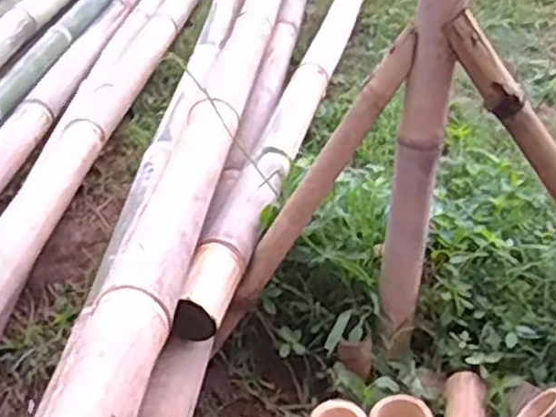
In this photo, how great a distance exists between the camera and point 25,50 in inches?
61.24

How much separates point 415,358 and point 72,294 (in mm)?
541

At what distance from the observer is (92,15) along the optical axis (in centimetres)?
176.6

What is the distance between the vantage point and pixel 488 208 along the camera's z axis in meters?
1.13

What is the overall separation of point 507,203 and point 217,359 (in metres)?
0.51

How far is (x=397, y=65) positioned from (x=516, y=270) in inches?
16.95

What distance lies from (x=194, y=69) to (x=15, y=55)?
1.190 feet

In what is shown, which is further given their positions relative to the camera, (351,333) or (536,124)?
(351,333)

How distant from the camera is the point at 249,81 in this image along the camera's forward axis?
138.9 centimetres

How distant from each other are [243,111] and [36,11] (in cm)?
66.0

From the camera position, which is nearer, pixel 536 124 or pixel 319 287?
pixel 536 124

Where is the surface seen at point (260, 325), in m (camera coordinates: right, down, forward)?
(-0.025, 0.175, 1.091)

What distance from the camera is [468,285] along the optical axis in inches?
40.95

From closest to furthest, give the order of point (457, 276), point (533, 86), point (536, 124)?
point (536, 124) → point (457, 276) → point (533, 86)

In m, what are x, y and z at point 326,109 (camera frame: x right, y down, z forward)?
(0.098, -0.198, 1.454)

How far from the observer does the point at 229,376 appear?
1050mm

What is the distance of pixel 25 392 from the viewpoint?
104.1cm

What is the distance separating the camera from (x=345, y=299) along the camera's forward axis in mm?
1072

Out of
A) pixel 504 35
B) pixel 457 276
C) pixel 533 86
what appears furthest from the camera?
pixel 504 35

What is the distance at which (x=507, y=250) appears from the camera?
3.602 feet

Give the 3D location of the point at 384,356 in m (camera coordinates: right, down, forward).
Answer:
(0.150, 0.208, 1.011)

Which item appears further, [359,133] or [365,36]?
[365,36]

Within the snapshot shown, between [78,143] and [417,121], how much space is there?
2.086 ft
